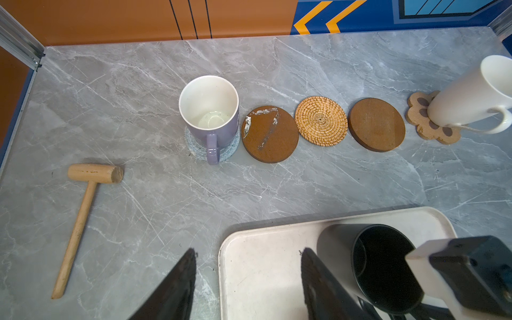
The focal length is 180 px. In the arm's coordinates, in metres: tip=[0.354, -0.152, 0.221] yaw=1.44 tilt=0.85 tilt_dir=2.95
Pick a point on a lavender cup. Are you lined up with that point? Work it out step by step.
Lavender cup: at (210, 110)
Where the gripper would land, going straight down: (242, 242)
Error right in the picture: about -0.063 m
Error up in the picture: about 0.213 m
Picture right, in the arm's axes = (cos(yaw), sin(yaw)) = (cos(1.44), sin(1.44)) = (0.130, 0.991)
Picture up, in the arm's axes = (-sin(yaw), cos(yaw)) = (-0.991, 0.130)
Move = error right * picture right + error up * picture up = -0.063 * (0.130, 0.991) + 0.213 * (-0.991, 0.130) = (-0.219, -0.035) m
New position = tip + move = (0.354, -0.152) + (-0.219, -0.035) = (0.135, -0.187) m
Distance to move = sqrt((-0.219)^2 + (-0.035)^2) = 0.222 m
Lined up (within 0.02 m)? 0.222 >= 0.02, so no
